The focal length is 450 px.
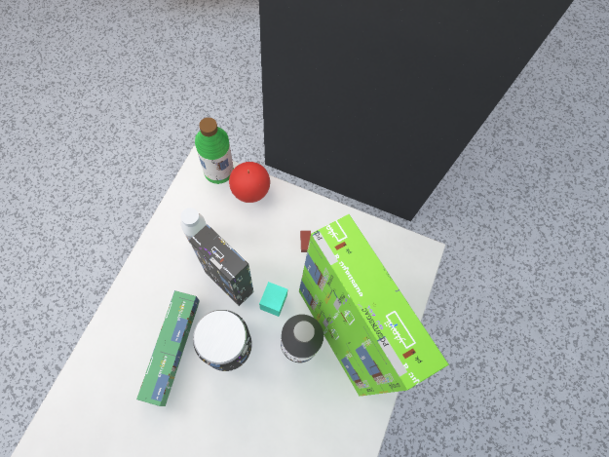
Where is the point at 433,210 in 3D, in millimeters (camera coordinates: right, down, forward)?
(447, -60, 1611)

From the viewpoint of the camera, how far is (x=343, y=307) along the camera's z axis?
568 mm

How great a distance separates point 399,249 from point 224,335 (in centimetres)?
36.8

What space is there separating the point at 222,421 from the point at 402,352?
1.237 feet

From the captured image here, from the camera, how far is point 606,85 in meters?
1.860

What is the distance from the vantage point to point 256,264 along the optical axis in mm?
827

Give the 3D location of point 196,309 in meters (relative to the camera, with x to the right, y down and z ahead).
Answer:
(-0.191, 0.143, 0.783)

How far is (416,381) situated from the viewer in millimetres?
486

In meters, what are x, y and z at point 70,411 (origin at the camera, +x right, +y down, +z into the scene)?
(-0.383, 0.300, 0.714)

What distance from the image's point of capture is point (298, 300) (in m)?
0.808

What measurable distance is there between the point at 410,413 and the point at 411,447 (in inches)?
3.59

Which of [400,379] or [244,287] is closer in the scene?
[400,379]

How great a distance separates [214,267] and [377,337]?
26.8 centimetres

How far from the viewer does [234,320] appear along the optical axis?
0.681 meters

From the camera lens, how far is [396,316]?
511mm

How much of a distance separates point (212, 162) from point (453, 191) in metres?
1.089

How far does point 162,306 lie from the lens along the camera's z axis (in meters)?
0.787

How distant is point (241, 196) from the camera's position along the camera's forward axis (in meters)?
0.825

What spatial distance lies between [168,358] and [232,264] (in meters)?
0.211
